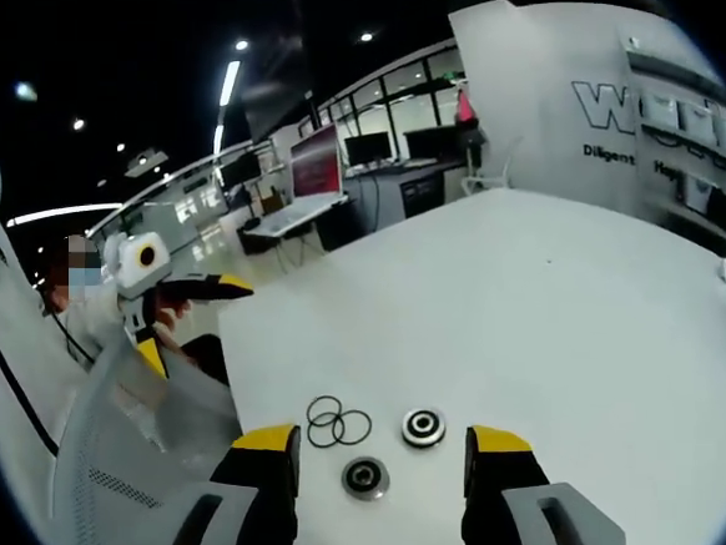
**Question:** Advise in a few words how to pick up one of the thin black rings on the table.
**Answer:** Pinch one edge gently, without stretching it.

**Question:** For the metal wheel @ column 423, row 428 and pixel column 416, row 221, whose distance to the camera is larger? Tell me briefly.
**Answer:** Pixel column 416, row 221, it's more distant.

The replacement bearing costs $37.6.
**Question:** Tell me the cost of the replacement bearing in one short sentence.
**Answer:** The replacement bearing costs $37.6.

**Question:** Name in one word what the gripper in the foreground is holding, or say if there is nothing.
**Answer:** Nothing

**Question:** What depth does the camera see pixel column 600, row 288 at? Tell me briefly.
**Answer:** Maybe 318 mm.

**Question:** what depth is pixel column 469, row 317 at
Tell me briefly.
**Answer:** Roughly 356 mm.

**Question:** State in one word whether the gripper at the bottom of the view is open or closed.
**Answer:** Open

